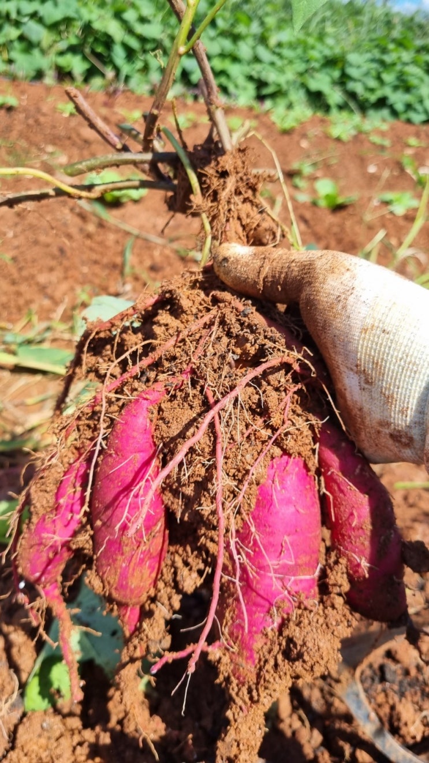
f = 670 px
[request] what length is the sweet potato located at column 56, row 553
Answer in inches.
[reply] In the real world, the longest dimension of the sweet potato located at column 56, row 553 is about 5.1in.
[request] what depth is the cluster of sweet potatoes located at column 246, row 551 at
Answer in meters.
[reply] Looking through the camera, the cluster of sweet potatoes located at column 246, row 551 is about 0.330m away.
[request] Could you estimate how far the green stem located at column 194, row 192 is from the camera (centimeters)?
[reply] In camera coordinates, the green stem located at column 194, row 192 has a depth of 37.6cm.
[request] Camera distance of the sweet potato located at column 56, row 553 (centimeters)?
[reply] In this image, the depth of the sweet potato located at column 56, row 553 is roughly 36.4cm.
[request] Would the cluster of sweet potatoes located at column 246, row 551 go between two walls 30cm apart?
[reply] yes
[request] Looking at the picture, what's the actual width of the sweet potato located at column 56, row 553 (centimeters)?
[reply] The sweet potato located at column 56, row 553 is approximately 3.0cm in width.
